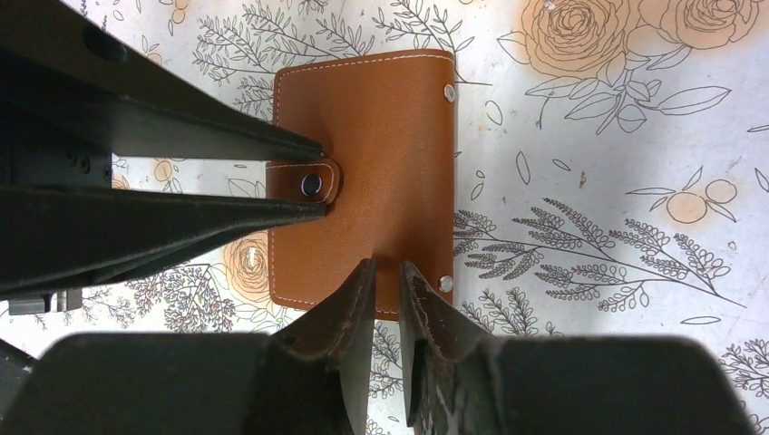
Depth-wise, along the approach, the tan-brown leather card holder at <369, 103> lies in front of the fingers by 5 cm.
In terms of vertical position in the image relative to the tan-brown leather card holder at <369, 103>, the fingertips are further down.
